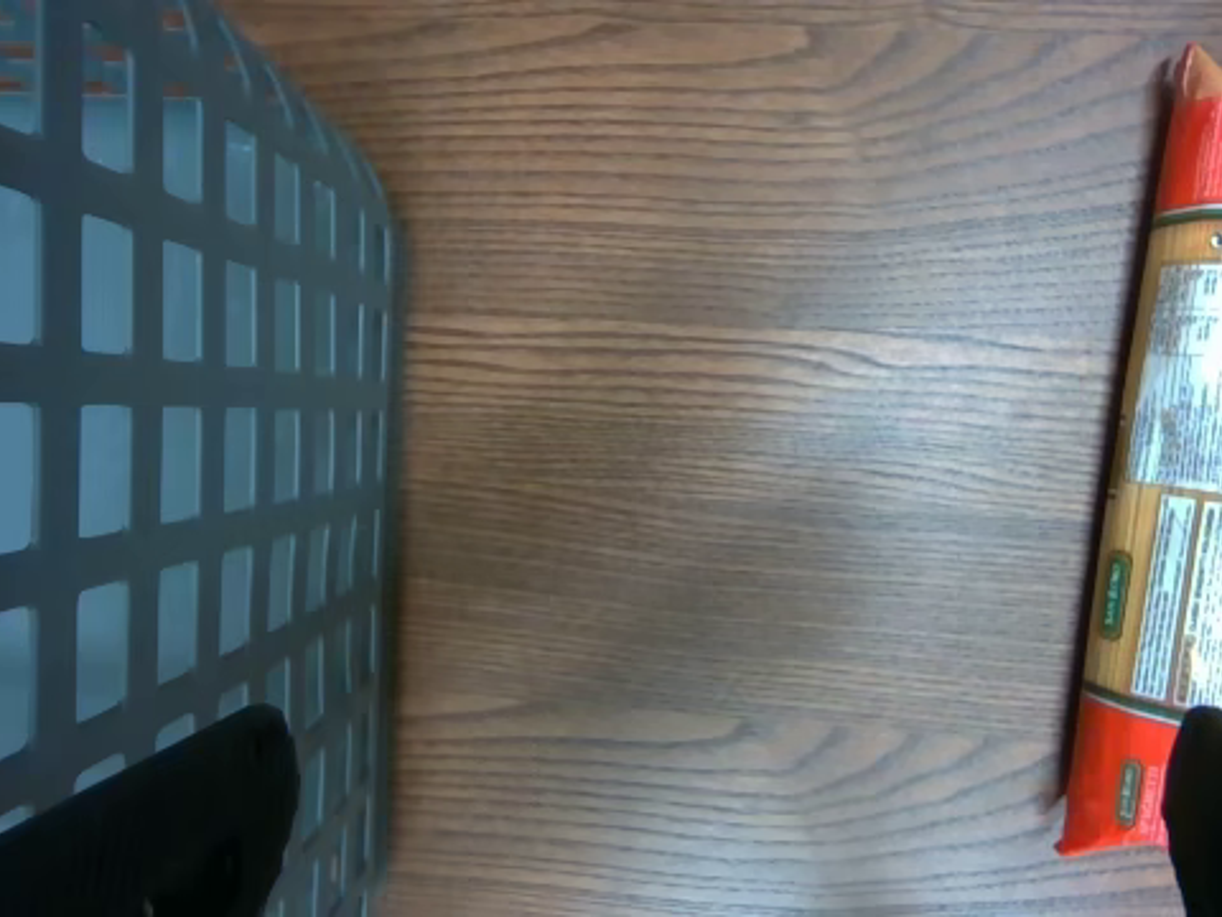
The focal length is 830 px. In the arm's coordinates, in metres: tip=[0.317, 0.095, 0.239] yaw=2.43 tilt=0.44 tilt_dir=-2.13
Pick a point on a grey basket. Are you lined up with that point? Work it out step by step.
Grey basket: pixel (148, 322)
Going straight down, the gripper lands at: (759, 531)
Error right in the picture ≈ -0.139 m
Error up in the picture ≈ 0.063 m
Picture right, in the arm's axes = (cos(yaw), sin(yaw)) = (cos(2.43), sin(2.43)) = (-0.757, 0.653)
Picture up, in the arm's axes = (-sin(yaw), cos(yaw)) = (-0.653, -0.757)
Move = error right × picture right + error up × picture up = -0.139 × (-0.757, 0.653) + 0.063 × (-0.653, -0.757) = (0.064, -0.138) m
New position = tip + move = (0.317, 0.095) + (0.064, -0.138) = (0.381, -0.043) m
Distance to move = √(0.064² + (-0.138)²) = 0.152 m
Lined up (within 0.02 m)? 0.152 ≥ 0.02, so no
